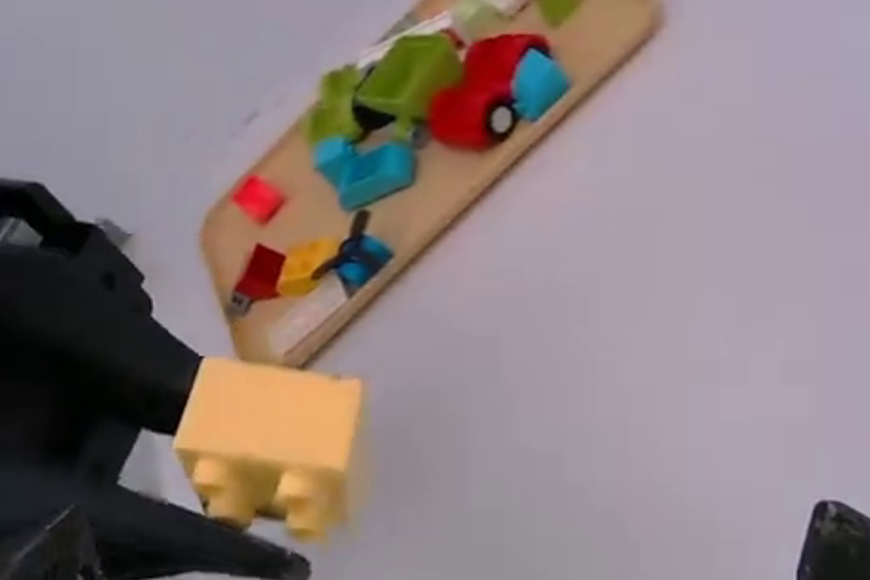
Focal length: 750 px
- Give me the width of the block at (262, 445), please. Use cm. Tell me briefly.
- 3.2cm, roughly.
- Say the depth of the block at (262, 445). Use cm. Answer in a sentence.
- I'd estimate 13.7cm.
